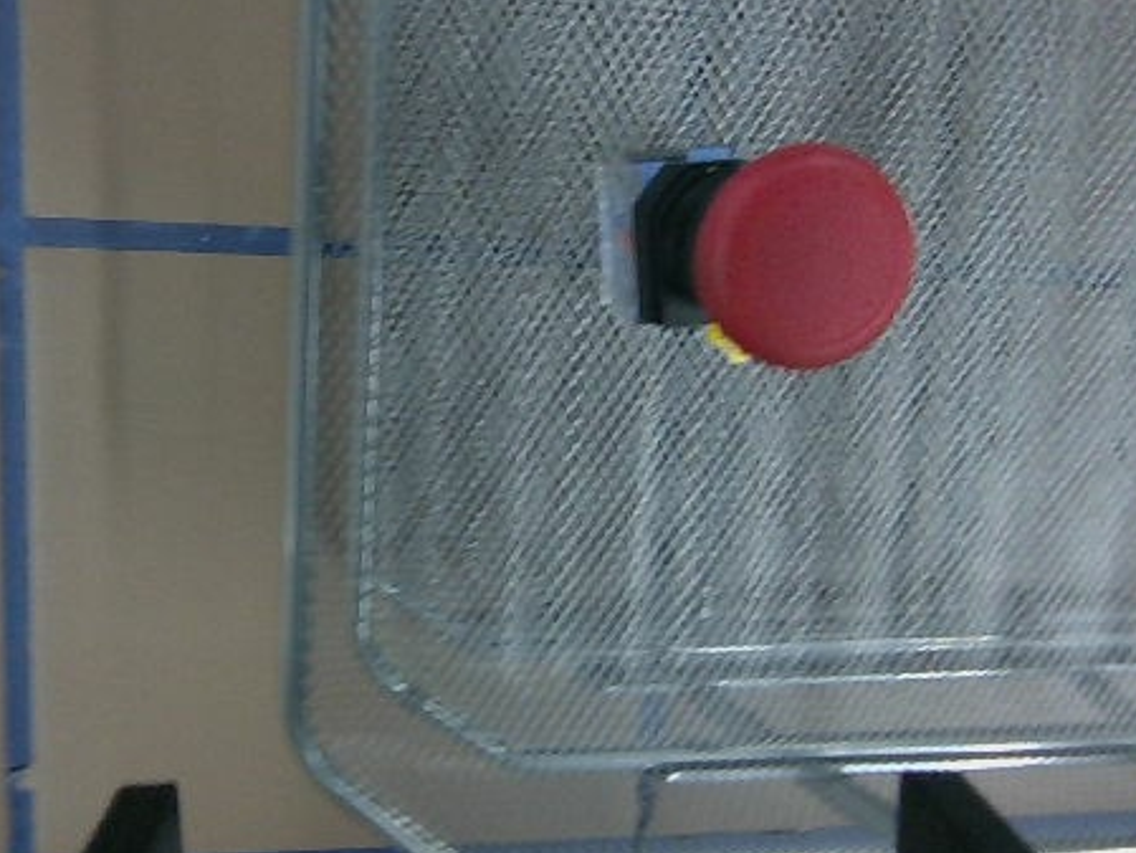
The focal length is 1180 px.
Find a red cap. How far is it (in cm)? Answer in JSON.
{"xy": [808, 246], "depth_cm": 20.2}
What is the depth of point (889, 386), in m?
0.43
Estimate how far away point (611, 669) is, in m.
0.43
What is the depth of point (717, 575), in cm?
43.2
